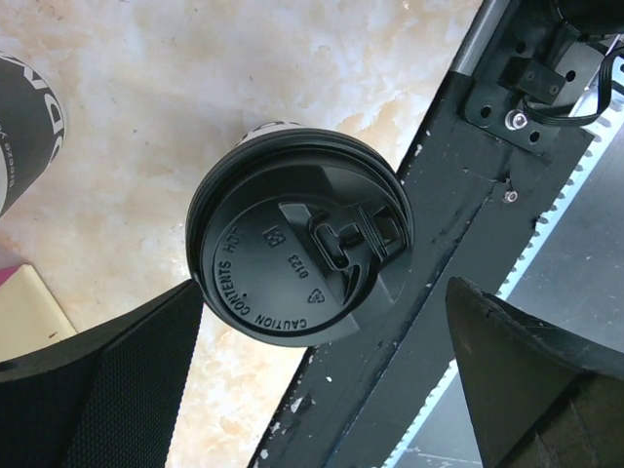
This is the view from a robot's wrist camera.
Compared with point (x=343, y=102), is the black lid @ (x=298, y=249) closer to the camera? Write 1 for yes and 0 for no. 1
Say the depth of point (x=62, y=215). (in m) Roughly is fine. 0.25 m
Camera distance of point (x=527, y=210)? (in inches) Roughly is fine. 12 in
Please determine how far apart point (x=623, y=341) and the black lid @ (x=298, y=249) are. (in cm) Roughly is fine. 37 cm
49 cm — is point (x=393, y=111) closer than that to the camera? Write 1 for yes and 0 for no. 1
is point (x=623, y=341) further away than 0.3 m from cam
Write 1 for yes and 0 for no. 1
